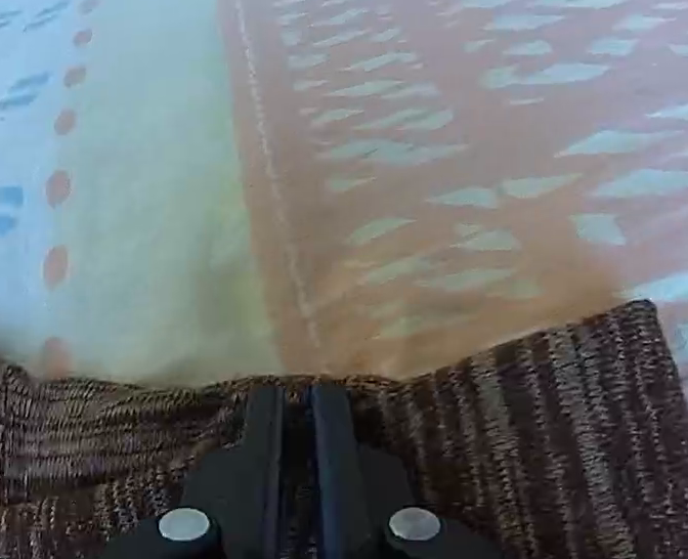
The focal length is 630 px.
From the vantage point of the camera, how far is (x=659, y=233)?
12.2 cm

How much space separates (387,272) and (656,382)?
0.062 metres

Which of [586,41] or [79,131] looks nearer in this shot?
[586,41]

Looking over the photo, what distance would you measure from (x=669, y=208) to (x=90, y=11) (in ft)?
0.877

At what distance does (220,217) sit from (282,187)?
0.060 feet

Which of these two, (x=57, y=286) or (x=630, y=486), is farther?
(x=57, y=286)

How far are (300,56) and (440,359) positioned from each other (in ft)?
0.385

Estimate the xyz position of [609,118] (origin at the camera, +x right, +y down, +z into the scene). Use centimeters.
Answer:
(6.6, -3.9, 14.2)

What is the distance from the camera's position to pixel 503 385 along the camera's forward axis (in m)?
0.115

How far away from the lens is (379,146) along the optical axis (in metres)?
0.161

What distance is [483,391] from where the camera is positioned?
0.379ft

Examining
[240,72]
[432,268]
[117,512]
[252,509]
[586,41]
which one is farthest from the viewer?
[240,72]

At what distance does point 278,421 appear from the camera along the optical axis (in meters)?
0.105

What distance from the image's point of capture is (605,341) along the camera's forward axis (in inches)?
4.45

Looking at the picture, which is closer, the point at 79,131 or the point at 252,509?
the point at 252,509

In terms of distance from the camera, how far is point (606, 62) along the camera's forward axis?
0.153 meters

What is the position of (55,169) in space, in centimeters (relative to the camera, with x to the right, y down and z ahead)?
(-10.0, -3.8, 20.1)

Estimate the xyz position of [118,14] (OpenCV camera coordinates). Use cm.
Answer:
(-10.2, -12.0, 25.6)

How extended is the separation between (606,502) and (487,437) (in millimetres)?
25

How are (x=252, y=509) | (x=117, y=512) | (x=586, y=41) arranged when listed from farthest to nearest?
(x=586, y=41) → (x=117, y=512) → (x=252, y=509)

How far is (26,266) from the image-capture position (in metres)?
0.177

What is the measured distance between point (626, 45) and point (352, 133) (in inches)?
3.21

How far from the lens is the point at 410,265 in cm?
13.8
